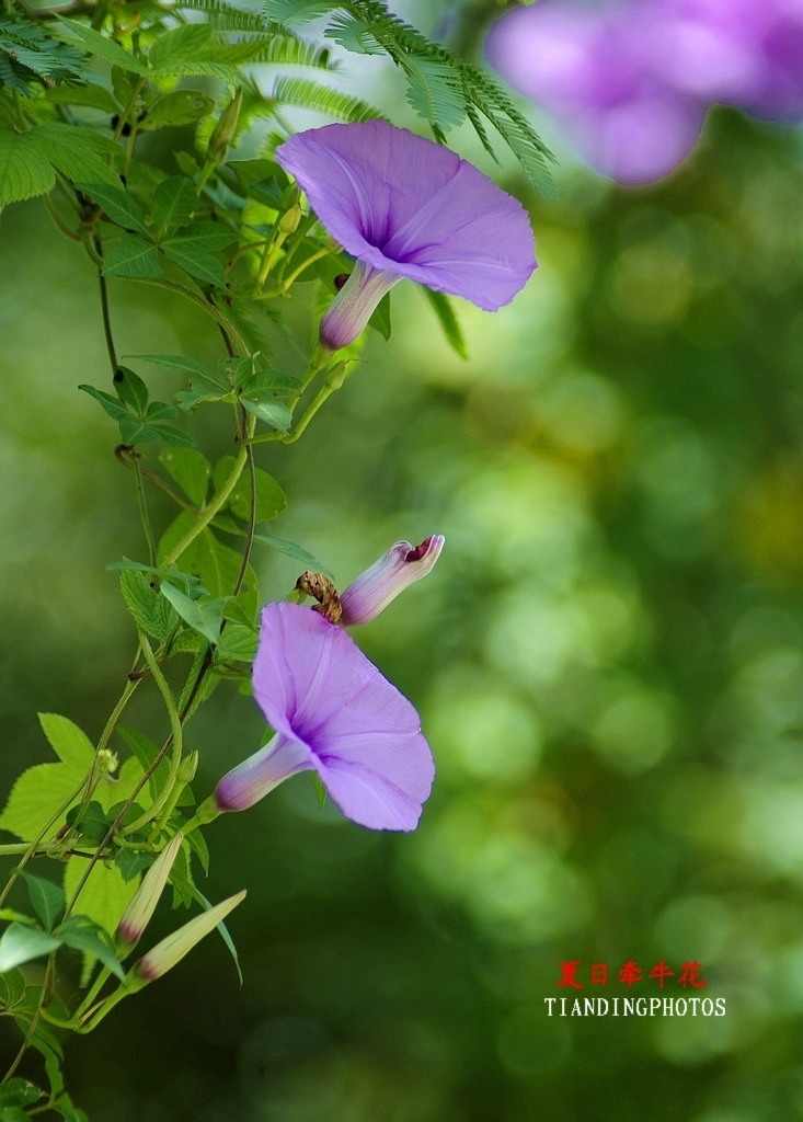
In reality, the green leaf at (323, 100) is 8 mm wide.
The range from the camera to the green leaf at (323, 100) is 494 mm.
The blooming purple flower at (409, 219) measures 69 mm across.
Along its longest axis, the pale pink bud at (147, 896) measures 30 mm.
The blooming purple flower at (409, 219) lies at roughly 421 mm from the camera.
